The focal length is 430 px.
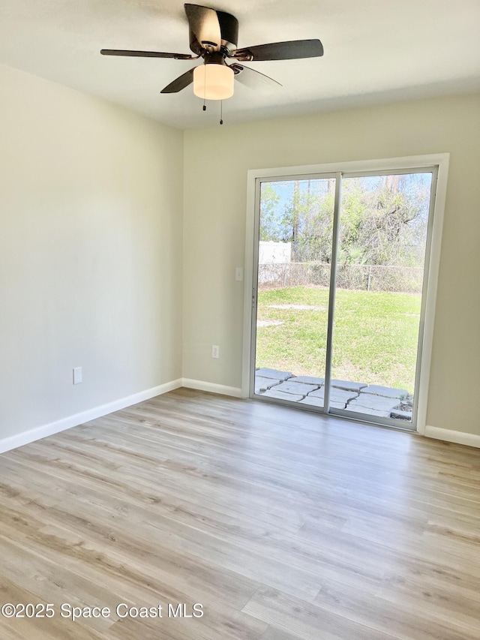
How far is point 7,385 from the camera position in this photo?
288cm

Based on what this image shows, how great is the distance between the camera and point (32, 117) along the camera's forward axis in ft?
9.47

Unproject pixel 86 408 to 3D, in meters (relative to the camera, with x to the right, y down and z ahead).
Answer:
(-1.23, 0.71, 3.47)

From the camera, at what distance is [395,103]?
3.22 meters

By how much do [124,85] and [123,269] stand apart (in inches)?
54.5

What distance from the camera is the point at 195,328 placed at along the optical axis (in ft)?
14.4

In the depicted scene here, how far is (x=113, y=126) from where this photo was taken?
346 centimetres

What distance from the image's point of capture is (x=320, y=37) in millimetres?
2268

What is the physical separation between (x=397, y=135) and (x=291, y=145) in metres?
0.87

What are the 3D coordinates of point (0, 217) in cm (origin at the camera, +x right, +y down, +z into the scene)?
(-152, -65, 275)

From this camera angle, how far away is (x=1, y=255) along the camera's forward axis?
2.77 m

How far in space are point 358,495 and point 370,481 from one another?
0.20m

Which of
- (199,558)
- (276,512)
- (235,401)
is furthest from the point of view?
(235,401)

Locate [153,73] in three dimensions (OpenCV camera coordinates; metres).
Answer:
(-0.56, -1.58, 2.77)

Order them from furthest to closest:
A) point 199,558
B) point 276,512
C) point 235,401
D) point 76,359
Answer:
point 235,401 → point 76,359 → point 276,512 → point 199,558

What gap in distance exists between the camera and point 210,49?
2141mm

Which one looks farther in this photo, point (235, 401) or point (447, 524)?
point (235, 401)

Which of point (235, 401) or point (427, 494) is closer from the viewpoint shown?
point (427, 494)

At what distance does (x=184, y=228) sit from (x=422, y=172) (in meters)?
2.21

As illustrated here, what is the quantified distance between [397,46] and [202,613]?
2842 mm

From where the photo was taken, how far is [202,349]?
4367mm

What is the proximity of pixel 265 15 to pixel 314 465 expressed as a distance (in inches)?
99.4

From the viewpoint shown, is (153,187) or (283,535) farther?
(153,187)
